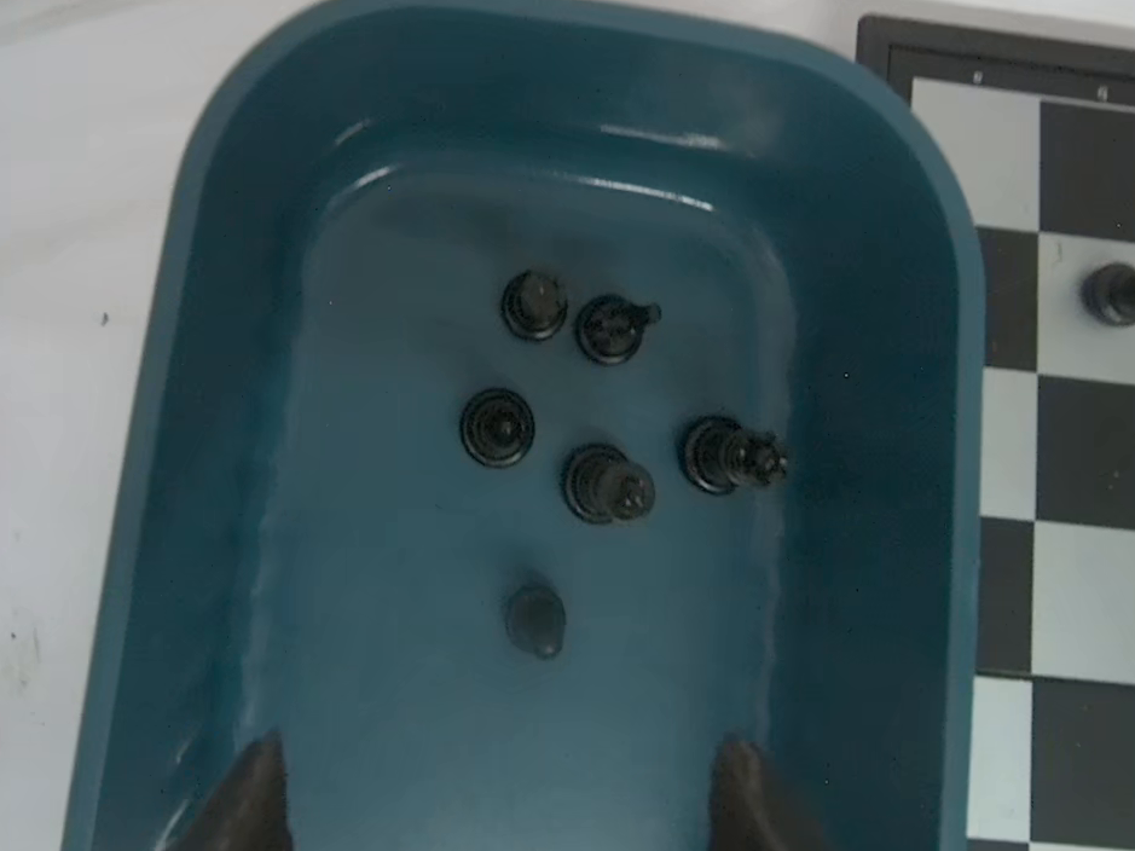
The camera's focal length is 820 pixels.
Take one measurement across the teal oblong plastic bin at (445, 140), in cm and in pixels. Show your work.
True span ≈ 16.4 cm
Edges: (121, 489), (974, 607)
Span in pixels = √((974 − 121)² + (607 − 489)²) = 861 px
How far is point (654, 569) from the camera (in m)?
0.21
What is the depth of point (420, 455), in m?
0.21
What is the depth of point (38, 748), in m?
0.20
